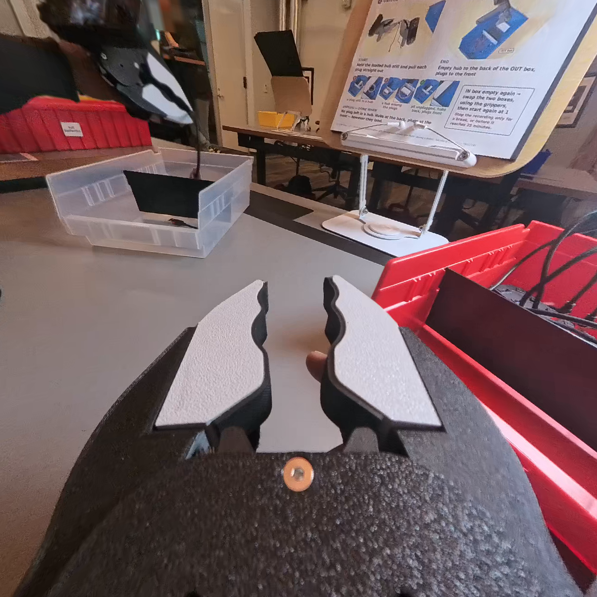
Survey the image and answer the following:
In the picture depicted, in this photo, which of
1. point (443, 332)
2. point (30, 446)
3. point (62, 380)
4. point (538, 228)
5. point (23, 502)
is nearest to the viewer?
point (23, 502)

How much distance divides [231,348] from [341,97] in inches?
20.35

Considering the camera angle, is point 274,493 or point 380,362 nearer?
point 274,493

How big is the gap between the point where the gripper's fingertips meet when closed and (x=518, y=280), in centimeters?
36.4

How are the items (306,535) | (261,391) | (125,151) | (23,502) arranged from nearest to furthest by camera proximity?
(306,535) < (261,391) < (23,502) < (125,151)

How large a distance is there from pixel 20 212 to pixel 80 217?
0.824 ft

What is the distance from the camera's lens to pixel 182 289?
32.7 centimetres

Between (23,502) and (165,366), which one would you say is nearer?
(165,366)

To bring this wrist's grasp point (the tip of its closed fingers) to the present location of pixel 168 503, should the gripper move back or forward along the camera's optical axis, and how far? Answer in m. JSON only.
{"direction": "back", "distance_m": 0.099}

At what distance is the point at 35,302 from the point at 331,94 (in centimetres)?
54.1

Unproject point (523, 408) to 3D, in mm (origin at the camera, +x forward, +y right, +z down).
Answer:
(221, 198, 97)

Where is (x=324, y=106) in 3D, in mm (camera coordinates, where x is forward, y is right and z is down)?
(456, 47, -351)

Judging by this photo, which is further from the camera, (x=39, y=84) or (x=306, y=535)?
(x=39, y=84)

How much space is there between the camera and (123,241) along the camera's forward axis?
374 mm

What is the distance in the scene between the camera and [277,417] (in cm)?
20.4

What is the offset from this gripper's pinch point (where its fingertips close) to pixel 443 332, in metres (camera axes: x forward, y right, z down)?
(0.133, 0.161, 0.046)

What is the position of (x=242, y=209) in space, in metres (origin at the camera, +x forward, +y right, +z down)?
(0.544, -0.123, -0.193)

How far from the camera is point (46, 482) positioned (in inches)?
6.30

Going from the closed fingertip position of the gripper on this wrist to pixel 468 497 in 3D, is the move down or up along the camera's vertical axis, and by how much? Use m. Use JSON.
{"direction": "down", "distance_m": 0.048}

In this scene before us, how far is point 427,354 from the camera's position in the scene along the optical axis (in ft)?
0.269

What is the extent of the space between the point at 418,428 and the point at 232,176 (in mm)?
457

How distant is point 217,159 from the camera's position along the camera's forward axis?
1.784ft

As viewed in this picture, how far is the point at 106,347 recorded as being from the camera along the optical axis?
0.808 feet

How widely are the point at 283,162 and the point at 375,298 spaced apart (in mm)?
5081

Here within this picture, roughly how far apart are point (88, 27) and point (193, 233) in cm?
23.9

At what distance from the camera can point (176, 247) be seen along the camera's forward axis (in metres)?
0.365

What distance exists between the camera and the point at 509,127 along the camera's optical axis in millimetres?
322
